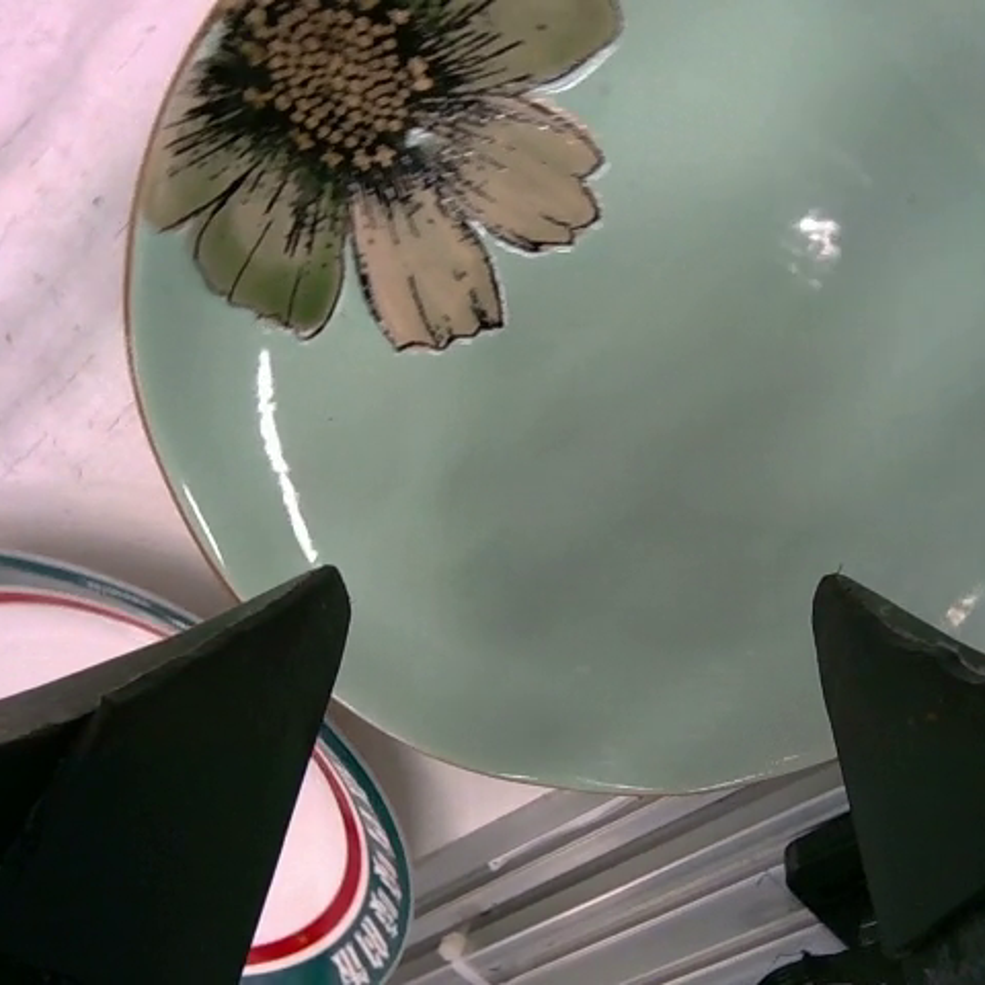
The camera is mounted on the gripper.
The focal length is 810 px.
The plate @ 596,323: still ahead of the fingertips after they advance 3 centimeters in the direction they face? Write 1 for yes and 0 for no.
1

How much left-right adjustment before the fingers are lined up with the plate @ 596,323 (cm)? Just the number. Positive means right.
+0.2

